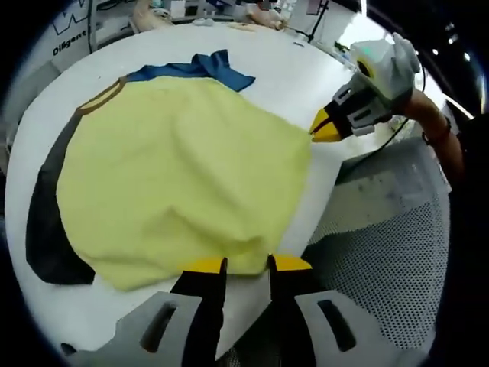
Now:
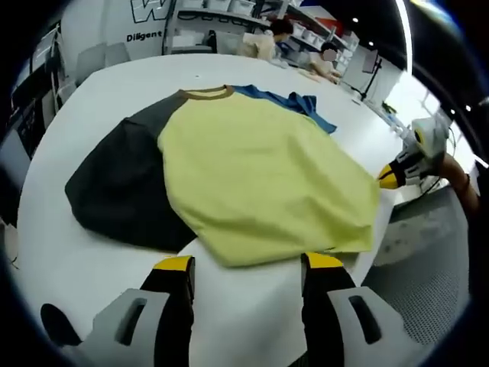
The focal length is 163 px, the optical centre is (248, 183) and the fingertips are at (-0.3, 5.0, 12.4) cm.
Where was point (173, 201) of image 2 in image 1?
[71, 245]
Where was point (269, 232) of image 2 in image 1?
[138, 259]
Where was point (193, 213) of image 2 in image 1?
[82, 253]
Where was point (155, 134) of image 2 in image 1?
[56, 178]
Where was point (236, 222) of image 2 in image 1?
[110, 255]
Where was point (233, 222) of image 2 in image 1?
[108, 256]
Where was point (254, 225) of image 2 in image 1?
[124, 255]
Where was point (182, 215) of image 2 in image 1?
[79, 255]
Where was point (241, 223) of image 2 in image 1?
[113, 255]
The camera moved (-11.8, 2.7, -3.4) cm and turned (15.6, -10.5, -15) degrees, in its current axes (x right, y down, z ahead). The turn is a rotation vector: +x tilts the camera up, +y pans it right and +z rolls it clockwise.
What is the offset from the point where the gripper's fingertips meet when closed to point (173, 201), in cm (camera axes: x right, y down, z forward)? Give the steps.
Match in image 1: (71, 245)
Lens distortion: too large to triangulate
Estimated depth ~ 13.6 cm
Right of the camera ~ -6.8 cm
Down from the camera ~ 1.6 cm
From the fingertips = (right, down, depth) - fingertips = (-6.8, 1.6, 13.6) - (-0.3, 5.0, 12.4) = (-6.5, -3.4, 1.2) cm
Would the fingertips close on that exact spot? no
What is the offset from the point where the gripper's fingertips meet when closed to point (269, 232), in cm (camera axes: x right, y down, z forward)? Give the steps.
Match in image 1: (138, 259)
Lens distortion: too large to triangulate
Estimated depth ~ 14.3 cm
Right of the camera ~ 1.9 cm
Down from the camera ~ 4.5 cm
From the fingertips = (right, down, depth) - fingertips = (1.9, 4.5, 14.3) - (-0.3, 5.0, 12.4) = (2.2, -0.5, 1.9) cm
Would the fingertips close on that exact spot? no
